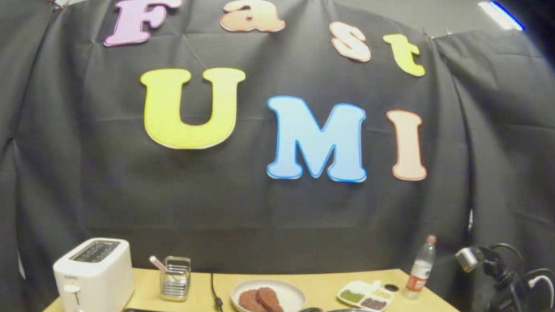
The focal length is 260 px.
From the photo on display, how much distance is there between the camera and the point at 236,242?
0.864 meters

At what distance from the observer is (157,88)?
84.1 cm

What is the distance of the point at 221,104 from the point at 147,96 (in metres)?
0.266

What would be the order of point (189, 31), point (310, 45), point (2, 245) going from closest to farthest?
1. point (2, 245)
2. point (189, 31)
3. point (310, 45)

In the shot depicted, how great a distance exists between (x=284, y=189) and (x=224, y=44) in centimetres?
67.3

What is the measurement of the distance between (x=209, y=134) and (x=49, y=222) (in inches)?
28.64

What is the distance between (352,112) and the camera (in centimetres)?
100.9

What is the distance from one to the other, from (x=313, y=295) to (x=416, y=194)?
2.321 ft

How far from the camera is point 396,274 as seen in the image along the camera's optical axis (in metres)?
0.942

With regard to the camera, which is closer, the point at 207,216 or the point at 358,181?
the point at 207,216

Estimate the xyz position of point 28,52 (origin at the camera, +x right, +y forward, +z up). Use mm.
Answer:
(-976, 650, 640)

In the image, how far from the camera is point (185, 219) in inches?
32.41

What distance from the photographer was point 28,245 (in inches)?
24.00

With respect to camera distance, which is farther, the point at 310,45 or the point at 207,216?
the point at 310,45

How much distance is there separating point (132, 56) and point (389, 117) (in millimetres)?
1061

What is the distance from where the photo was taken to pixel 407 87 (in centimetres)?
110.7

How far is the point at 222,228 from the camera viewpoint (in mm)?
855

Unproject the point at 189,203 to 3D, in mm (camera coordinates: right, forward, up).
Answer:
(-298, 833, -179)

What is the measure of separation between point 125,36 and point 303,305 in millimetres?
1270

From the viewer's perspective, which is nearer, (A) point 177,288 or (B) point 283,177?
(A) point 177,288

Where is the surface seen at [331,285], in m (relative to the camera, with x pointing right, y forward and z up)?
(0.220, 0.803, -0.499)

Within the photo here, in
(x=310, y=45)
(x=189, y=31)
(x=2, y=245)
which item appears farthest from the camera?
(x=310, y=45)

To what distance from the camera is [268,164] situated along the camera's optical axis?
3.003ft
